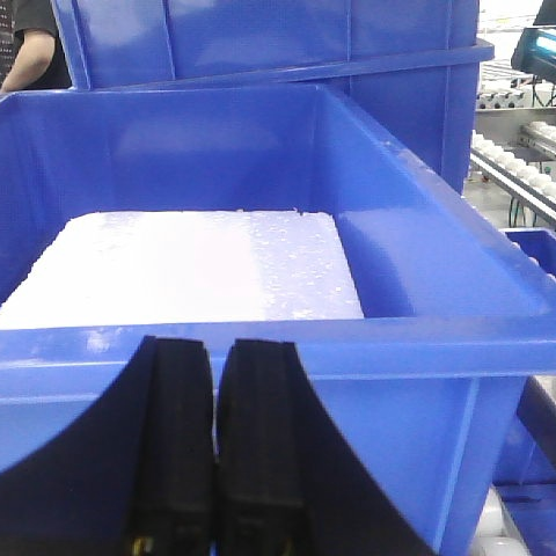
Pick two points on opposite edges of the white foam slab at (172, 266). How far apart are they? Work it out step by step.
Real size ~ 24.3 cm
Edges: (31, 271), (347, 261)
Size in pixels = sqrt((347 - 31)**2 + (271 - 261)**2) = 316 px
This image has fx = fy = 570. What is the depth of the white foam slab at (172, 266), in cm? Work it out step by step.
Distance = focal length * real size / size in pixels = 570 * 24.3 / 316 = 43.8 cm
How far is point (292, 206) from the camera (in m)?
0.655
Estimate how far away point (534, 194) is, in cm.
76.9
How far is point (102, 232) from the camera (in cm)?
50.5
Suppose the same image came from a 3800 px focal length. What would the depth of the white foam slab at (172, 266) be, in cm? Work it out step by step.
Distance = focal length * real size / size in pixels = 3800 * 24.3 / 316 = 292.2 cm
